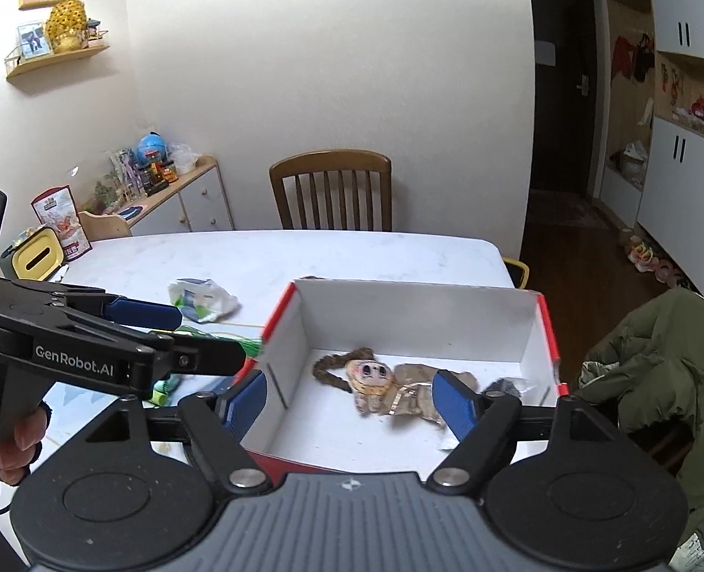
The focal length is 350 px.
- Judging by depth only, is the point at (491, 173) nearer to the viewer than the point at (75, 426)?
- nope
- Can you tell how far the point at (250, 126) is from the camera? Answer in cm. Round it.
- 126 centimetres
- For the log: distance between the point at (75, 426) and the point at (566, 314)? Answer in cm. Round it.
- 184 centimetres
